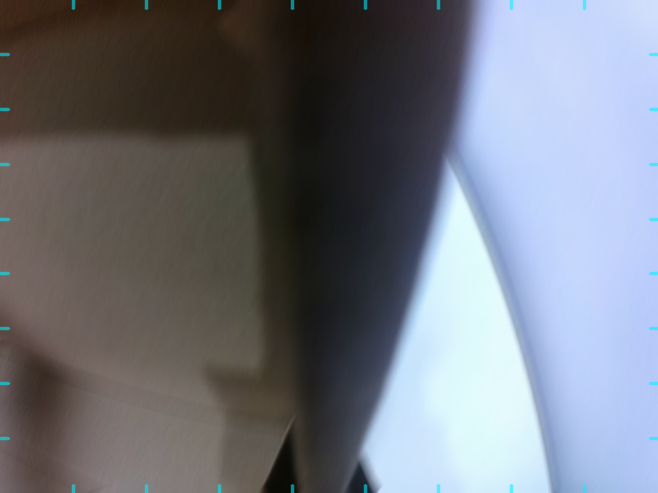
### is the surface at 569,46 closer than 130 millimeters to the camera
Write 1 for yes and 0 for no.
0

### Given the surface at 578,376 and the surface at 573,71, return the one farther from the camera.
the surface at 578,376

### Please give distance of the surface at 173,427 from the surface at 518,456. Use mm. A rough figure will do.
465 millimeters

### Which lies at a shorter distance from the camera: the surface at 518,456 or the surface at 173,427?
the surface at 173,427

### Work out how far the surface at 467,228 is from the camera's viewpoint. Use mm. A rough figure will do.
461 millimeters

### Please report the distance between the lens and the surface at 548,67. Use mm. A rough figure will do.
363 millimeters

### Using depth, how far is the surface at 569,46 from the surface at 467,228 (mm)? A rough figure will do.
298 millimeters

